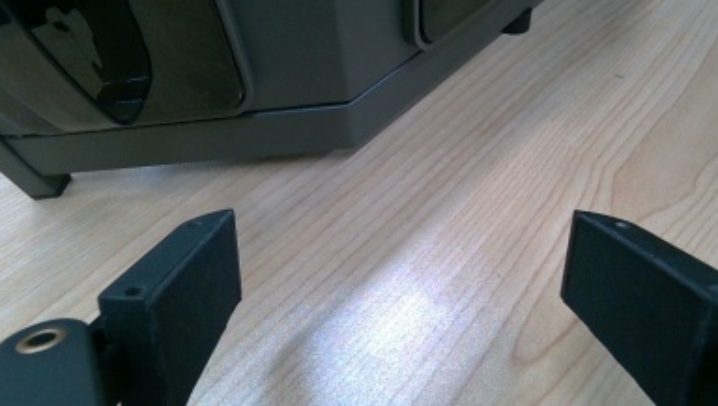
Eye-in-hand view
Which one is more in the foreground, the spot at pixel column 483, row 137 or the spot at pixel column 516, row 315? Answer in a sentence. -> The spot at pixel column 516, row 315 is in front.
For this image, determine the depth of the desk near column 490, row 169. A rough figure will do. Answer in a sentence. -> That's 18 cm.
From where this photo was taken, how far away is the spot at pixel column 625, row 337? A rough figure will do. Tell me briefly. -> Maybe 7 cm.
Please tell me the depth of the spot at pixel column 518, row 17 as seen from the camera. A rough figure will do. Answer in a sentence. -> The camera is 25 cm from the spot at pixel column 518, row 17.
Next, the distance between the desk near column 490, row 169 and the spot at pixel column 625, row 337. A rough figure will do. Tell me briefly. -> Somewhere around 11 cm.
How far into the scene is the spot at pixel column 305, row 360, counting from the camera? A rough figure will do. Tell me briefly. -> Roughly 13 cm.
